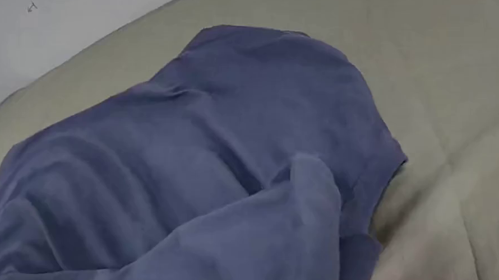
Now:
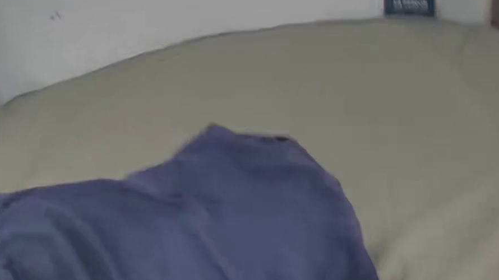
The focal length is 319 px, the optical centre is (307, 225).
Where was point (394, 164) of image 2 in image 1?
[429, 81]
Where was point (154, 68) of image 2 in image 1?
[140, 32]
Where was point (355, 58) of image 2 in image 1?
out of view
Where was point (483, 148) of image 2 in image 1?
out of view
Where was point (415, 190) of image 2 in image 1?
[462, 110]
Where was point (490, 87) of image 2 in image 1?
out of view
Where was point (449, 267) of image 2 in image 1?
out of view
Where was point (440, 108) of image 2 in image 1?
[470, 19]
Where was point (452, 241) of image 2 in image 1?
out of view
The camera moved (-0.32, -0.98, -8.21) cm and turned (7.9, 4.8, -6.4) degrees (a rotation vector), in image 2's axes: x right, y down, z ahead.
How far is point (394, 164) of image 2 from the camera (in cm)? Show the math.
Same point in image 1: (429, 81)
Lens distortion: too large to triangulate
Estimated depth ≈ 36.6 cm
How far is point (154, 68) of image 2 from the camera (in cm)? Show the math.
Same point in image 1: (140, 32)
Lens distortion: too large to triangulate
Estimated depth ≈ 75.0 cm
